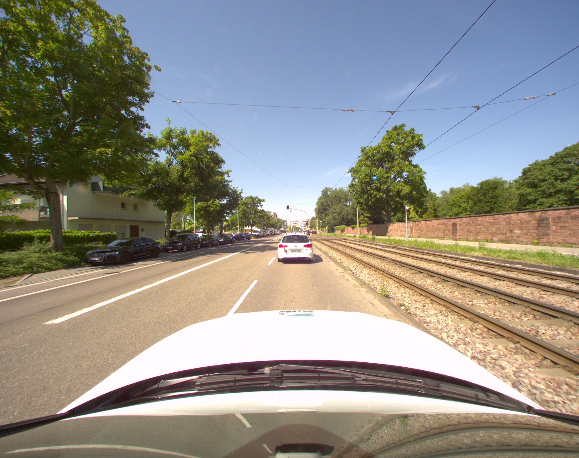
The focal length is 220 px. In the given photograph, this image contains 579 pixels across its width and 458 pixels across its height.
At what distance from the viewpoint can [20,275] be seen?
926cm

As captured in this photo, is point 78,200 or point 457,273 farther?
point 78,200

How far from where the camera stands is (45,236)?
1429 centimetres

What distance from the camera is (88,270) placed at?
10.5 m

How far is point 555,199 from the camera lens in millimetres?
41825

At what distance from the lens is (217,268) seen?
900cm

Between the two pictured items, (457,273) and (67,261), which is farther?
(67,261)

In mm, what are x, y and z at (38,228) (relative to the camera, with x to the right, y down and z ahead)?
(-24250, 79, 20580)

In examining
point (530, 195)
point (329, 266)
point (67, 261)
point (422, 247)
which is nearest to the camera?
point (329, 266)

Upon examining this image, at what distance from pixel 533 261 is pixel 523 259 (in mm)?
456

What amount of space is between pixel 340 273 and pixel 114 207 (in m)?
27.9

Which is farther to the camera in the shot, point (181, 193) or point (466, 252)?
point (181, 193)

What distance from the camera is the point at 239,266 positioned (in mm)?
9357

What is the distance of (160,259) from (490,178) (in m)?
93.0

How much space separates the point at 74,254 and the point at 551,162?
244 ft

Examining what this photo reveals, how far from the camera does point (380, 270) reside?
7.83 m

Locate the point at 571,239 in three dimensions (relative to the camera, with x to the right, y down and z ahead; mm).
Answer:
(14495, 602, 11314)

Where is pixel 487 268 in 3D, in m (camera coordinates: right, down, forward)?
(7.12, 1.49, 7.97)

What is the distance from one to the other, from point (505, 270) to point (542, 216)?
29.0 ft

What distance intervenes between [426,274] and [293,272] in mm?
4576

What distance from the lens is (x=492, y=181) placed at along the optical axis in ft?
224

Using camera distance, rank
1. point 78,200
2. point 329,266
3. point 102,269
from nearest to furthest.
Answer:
1. point 329,266
2. point 102,269
3. point 78,200

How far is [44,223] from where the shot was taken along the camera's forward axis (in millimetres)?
20495
